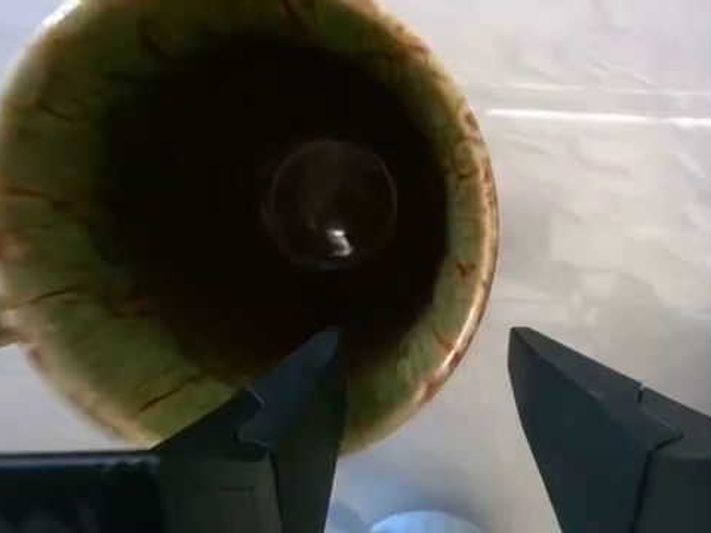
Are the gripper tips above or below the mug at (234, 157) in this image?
below
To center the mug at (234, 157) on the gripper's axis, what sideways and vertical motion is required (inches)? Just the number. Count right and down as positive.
-2.4, -1.4
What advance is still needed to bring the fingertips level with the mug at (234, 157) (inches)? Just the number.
2.5
